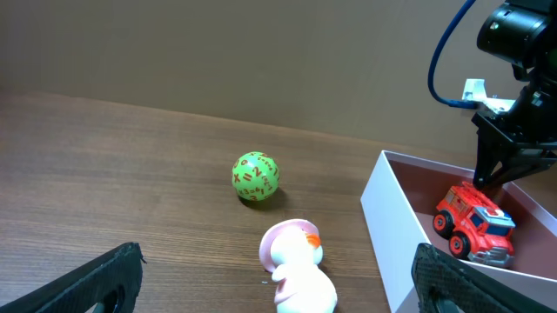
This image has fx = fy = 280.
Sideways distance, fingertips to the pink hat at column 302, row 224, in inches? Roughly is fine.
right by 1 in
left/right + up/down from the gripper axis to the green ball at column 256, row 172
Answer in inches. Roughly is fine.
left by 1 in and down by 4 in
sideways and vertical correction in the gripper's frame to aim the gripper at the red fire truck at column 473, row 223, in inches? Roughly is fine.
right by 9 in and down by 6 in
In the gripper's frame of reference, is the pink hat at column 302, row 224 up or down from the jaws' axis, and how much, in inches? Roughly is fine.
down by 5 in
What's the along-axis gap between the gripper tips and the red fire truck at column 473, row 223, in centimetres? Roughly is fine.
20 cm
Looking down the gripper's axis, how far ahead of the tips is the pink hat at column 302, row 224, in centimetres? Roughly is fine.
16 cm
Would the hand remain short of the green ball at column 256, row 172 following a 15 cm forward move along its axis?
yes
